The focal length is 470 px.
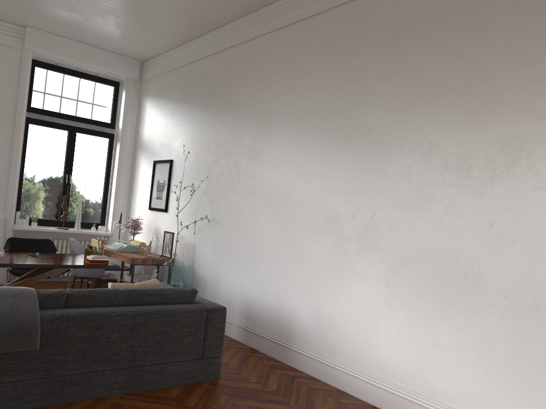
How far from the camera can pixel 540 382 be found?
3.01 m

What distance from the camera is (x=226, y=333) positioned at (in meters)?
5.74

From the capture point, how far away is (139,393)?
370 cm

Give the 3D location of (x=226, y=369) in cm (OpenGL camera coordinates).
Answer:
(-44, -146, -446)

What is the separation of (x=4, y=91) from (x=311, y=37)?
4997 millimetres

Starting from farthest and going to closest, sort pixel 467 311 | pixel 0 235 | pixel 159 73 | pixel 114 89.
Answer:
pixel 114 89
pixel 159 73
pixel 0 235
pixel 467 311

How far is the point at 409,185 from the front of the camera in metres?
3.90

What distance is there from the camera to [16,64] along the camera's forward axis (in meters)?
7.27

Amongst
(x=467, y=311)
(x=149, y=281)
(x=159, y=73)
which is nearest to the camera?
(x=467, y=311)

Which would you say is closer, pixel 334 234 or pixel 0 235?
pixel 334 234

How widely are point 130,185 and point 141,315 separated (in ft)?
17.0

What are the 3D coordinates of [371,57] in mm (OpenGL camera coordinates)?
(903, 1448, -4340)

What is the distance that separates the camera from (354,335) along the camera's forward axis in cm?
421

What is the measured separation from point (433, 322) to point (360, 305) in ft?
2.40

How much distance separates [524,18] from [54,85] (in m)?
7.15

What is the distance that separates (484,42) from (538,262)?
1.65 meters

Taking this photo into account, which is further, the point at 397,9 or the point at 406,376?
the point at 397,9

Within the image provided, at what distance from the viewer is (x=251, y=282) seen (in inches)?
215

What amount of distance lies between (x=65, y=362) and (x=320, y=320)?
2.28 meters

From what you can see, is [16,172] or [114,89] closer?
[16,172]

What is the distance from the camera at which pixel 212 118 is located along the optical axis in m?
6.46

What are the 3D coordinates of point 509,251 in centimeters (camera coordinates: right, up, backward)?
(162, -25, -323)

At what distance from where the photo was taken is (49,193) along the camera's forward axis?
26.1ft
